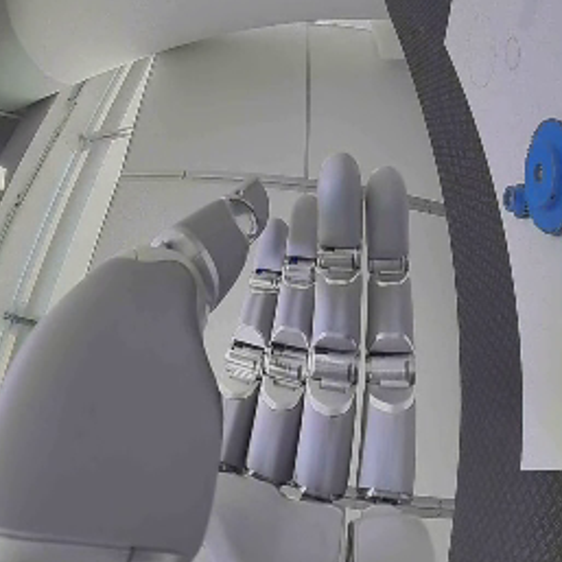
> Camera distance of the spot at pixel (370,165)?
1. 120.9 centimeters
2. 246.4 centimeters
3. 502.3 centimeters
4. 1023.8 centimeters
1.
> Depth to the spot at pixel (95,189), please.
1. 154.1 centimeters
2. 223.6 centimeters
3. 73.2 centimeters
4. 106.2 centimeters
1.
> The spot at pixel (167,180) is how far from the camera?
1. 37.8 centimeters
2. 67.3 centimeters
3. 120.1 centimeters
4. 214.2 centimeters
3.
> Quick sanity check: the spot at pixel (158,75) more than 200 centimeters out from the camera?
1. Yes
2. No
2.
